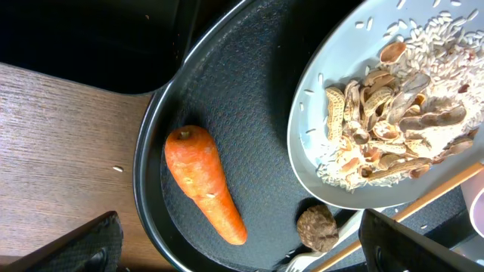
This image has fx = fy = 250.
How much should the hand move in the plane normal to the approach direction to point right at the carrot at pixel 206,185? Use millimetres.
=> 23 left and 26 down
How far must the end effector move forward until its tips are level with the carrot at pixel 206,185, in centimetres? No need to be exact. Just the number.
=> 6
